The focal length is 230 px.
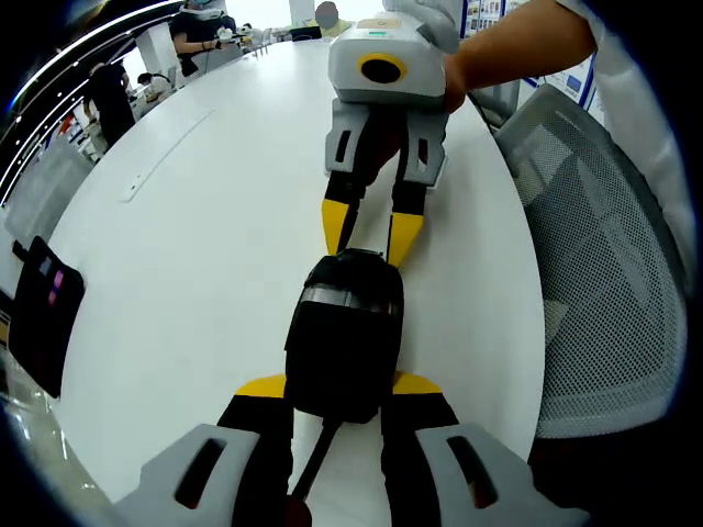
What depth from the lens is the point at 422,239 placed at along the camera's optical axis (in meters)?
0.205

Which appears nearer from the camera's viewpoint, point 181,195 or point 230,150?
point 181,195

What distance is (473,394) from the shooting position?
142 mm

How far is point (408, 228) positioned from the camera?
0.512 ft

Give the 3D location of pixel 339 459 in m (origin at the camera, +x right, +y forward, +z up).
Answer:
(-0.004, 0.123, -0.137)

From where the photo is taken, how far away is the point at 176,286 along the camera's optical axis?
0.188 metres

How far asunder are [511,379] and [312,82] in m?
0.645

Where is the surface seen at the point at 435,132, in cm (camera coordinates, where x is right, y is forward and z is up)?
(6.5, 13.8, 9.6)

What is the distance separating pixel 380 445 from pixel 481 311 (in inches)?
5.31

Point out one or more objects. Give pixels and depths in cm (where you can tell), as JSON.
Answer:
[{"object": "case", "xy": [345, 335], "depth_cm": 7.9}, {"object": "grey mesh chair", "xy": [600, 273]}]

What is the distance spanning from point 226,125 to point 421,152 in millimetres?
385

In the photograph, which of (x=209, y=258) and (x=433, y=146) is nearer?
(x=433, y=146)

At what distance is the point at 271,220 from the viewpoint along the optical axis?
0.718 ft

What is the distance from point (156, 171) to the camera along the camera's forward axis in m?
0.293

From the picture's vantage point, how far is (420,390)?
0.086 metres

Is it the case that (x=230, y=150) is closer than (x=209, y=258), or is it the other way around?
(x=209, y=258)

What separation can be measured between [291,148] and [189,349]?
0.266 meters

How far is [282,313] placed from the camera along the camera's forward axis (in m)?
0.176
